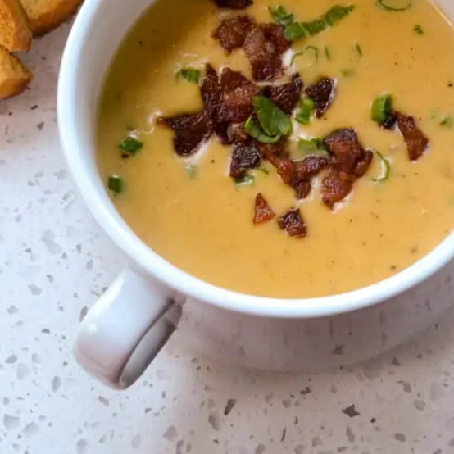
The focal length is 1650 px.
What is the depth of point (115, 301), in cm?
44.7
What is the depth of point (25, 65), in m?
0.566
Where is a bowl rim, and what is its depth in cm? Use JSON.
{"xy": [248, 300], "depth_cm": 44.4}
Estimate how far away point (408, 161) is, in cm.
49.1
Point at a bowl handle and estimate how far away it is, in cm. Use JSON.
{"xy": [126, 329], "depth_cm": 44.2}
